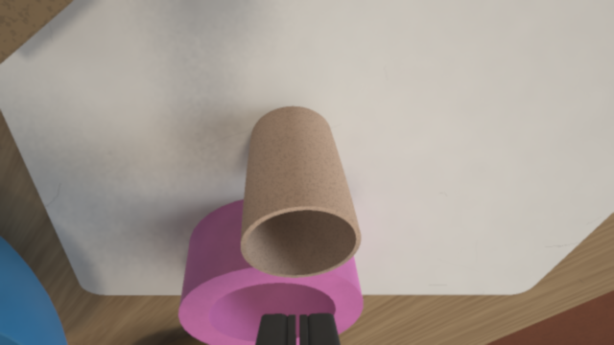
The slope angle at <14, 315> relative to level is 78°.
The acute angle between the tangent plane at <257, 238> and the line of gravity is 2°.
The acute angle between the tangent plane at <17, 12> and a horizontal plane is 0°.
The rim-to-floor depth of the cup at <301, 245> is 6 cm.
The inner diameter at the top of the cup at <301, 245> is 4 cm.
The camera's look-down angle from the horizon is 45°.
